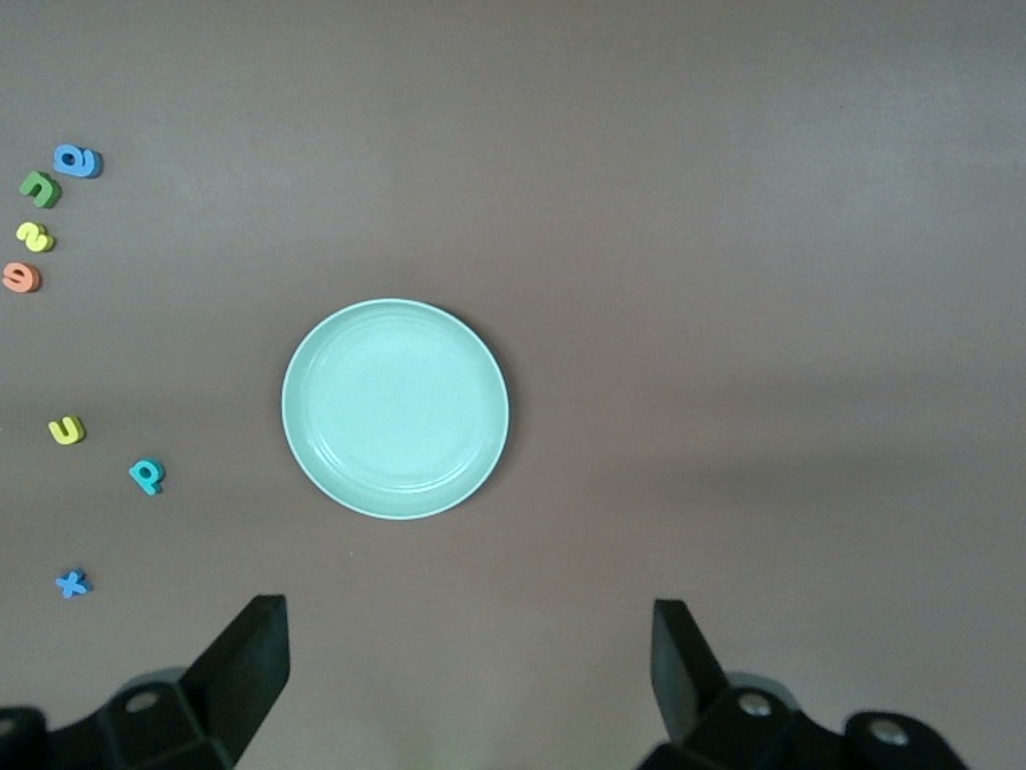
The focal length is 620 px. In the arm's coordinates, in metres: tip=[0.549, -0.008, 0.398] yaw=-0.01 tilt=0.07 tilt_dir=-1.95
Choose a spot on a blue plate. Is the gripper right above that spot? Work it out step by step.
Blue plate: at (393, 393)
Where the gripper would land: (512, 372)
Gap right in the image ≈ -0.106 m
Gap up in the image ≈ -0.017 m
Image right, in the arm's axes = (cos(yaw), sin(yaw)) = (cos(-0.01), sin(-0.01)) = (1.000, -0.010)
Image up, in the arm's axes = (-sin(yaw), cos(yaw)) = (0.010, 1.000)
Move = gap right × image right + gap up × image up = -0.106 × (1.000, -0.010) + (-0.017) × (0.010, 1.000) = (-0.106, -0.016) m
Target = tip + move = (0.549, -0.008) + (-0.106, -0.016) = (0.443, -0.024) m
Distance to move = √((-0.106)² + (-0.016)²) = 0.107 m
Lined up (within 0.02 m)? 0.107 ≥ 0.02, so no
